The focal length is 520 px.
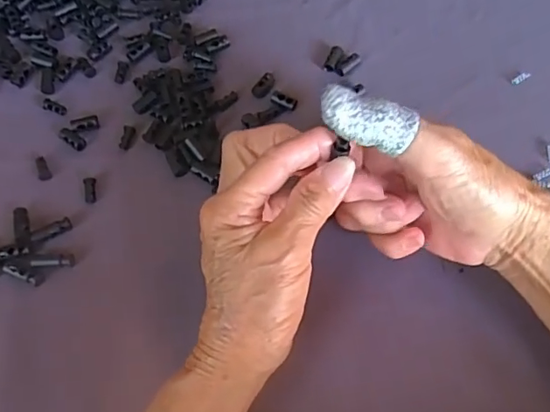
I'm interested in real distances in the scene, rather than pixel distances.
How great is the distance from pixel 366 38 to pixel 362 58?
0.02m

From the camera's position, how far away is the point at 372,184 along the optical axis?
274 mm

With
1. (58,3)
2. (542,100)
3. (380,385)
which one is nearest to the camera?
(380,385)

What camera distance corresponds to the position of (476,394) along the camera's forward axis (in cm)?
29.5

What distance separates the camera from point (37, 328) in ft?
1.03

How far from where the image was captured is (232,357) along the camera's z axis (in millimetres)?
245

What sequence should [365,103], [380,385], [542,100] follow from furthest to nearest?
[542,100], [380,385], [365,103]

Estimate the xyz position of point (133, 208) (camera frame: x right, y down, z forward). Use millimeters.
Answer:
(-93, 1, 344)

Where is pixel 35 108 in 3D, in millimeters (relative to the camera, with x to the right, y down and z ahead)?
(-172, -70, 375)

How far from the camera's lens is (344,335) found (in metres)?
0.31

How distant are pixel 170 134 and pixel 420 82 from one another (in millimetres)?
179

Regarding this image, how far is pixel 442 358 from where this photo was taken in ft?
0.99

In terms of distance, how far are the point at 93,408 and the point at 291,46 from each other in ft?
0.91

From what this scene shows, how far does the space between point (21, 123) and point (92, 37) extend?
0.279 feet

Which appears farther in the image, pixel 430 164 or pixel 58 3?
pixel 58 3

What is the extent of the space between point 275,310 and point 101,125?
0.20 m

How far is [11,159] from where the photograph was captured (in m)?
0.36

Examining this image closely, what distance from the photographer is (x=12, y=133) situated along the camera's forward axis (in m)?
0.37

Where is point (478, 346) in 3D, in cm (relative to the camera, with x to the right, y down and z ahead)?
(11.7, 8.1, 30.1)

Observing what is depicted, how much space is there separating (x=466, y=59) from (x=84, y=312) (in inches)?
12.37

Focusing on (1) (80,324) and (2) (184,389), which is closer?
(2) (184,389)

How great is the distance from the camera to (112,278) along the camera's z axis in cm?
32.9

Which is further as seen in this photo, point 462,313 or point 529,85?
point 529,85
